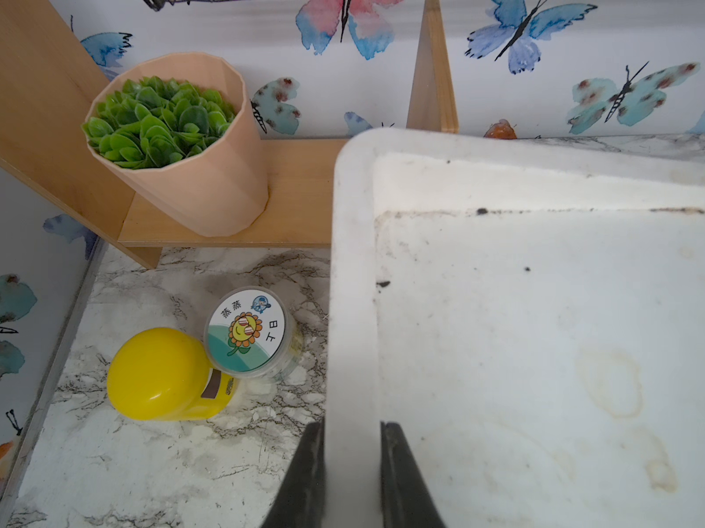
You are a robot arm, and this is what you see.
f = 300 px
- forward gap from the jaw tips along the gripper's axis to the small labelled jar @ (x=254, y=338): 15.7 centimetres.
- forward gap from the jaw tips along the gripper's axis to the yellow container @ (x=163, y=380): 11.4 centimetres.
- the yellow container @ (x=163, y=380) offset left or right of the fingertips: Left by 14.9 centimetres.
